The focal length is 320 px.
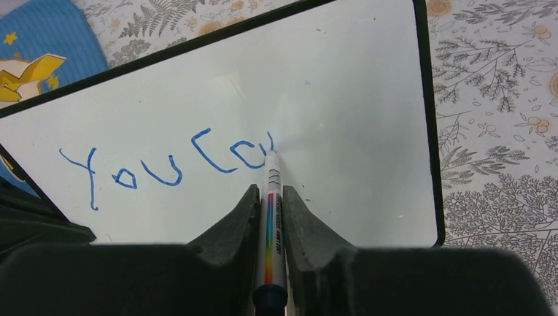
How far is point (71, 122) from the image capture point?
8.35 inches

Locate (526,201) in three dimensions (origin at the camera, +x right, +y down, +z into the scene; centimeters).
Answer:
(21.6, 3.8, 27.6)

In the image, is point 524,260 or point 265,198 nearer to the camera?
point 265,198

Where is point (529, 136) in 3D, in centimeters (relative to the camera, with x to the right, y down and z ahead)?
(23.4, -2.0, 29.3)

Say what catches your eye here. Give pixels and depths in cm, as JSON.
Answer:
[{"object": "white marker", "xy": [270, 217], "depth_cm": 12.1}, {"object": "board", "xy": [341, 107], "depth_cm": 19.3}, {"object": "blue letters", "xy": [174, 168], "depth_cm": 22.5}]

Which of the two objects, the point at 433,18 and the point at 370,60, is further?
the point at 433,18

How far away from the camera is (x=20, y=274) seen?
32 mm

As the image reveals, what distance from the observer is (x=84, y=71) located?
480 millimetres

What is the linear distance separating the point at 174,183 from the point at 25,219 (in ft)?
0.430

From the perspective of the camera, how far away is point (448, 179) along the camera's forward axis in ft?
0.981

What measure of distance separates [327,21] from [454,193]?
21.4 centimetres

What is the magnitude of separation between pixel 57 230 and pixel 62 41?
0.417 m

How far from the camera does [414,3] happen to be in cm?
16.1

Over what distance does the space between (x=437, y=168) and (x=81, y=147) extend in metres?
0.249

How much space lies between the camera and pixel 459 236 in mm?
280

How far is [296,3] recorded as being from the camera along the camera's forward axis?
166 mm

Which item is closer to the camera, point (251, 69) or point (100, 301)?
point (100, 301)

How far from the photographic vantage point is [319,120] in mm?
199
